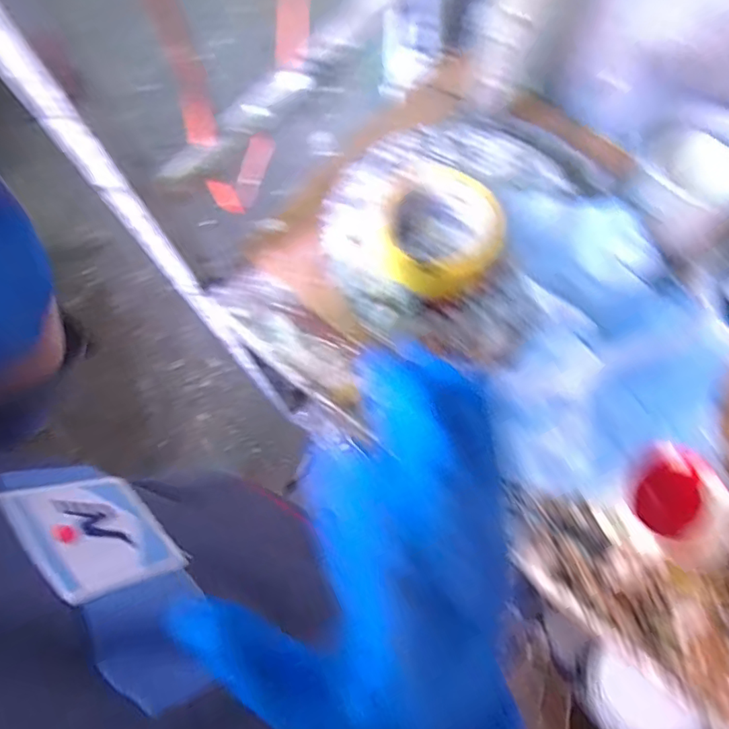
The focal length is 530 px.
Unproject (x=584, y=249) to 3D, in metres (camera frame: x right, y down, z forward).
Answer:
(0.175, -0.092, 0.426)

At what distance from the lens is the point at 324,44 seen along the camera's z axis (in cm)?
49.7

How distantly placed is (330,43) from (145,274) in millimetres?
1252

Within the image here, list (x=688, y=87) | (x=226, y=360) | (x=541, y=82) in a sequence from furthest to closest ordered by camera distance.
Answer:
1. (x=226, y=360)
2. (x=541, y=82)
3. (x=688, y=87)

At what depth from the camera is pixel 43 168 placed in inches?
62.09

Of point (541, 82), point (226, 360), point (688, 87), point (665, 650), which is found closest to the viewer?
point (665, 650)

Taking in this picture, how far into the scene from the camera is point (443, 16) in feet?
1.872

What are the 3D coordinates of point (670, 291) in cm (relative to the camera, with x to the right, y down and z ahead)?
(24.8, -5.9, 43.2)

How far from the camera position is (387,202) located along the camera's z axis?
0.453 metres

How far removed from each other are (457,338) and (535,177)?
17.0 cm

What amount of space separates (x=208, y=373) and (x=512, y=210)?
114.6cm

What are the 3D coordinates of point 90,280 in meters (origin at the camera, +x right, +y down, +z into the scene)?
(-0.817, -0.249, 1.594)

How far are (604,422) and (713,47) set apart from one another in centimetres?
31.9

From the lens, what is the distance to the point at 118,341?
1543mm

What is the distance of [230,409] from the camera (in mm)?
1408

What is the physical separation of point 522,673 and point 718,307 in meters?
1.062

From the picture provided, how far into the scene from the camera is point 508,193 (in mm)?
449

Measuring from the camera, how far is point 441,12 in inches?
22.29

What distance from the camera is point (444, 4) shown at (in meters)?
0.557

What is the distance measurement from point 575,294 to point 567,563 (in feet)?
0.730

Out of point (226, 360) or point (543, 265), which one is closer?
point (543, 265)

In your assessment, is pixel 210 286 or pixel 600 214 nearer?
pixel 600 214

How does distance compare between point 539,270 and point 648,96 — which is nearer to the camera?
point 539,270
